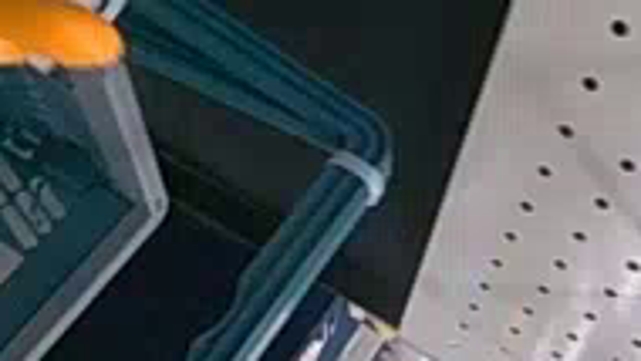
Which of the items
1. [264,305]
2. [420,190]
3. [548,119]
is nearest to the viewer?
[264,305]

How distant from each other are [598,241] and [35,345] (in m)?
0.252

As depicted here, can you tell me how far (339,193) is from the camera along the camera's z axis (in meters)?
0.194

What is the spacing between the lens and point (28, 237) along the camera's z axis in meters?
0.348

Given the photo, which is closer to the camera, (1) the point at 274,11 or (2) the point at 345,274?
(1) the point at 274,11

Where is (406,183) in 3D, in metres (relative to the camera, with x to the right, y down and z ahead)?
(0.051, 0.002, 0.426)

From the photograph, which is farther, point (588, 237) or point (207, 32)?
point (588, 237)

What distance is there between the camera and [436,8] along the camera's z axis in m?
0.316

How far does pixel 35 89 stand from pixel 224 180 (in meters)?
0.244

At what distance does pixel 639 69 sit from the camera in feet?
0.828

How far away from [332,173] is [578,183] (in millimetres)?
158

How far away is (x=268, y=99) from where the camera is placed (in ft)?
0.714

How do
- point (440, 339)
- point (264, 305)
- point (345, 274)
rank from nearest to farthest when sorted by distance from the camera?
point (264, 305), point (440, 339), point (345, 274)

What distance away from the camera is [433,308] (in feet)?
1.523

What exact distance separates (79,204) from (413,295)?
0.695 feet

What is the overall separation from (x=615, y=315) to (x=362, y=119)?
227 mm

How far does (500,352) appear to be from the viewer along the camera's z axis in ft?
1.493

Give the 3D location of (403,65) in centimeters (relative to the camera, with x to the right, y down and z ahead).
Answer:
(4.1, -5.5, 35.5)

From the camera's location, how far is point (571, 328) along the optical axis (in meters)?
0.391

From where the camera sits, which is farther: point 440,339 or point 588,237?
point 440,339

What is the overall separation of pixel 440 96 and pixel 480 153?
0.126 ft

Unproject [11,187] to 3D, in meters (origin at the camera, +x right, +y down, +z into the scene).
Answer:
(-0.139, 0.004, 0.361)

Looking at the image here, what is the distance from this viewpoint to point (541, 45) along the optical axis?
273 millimetres
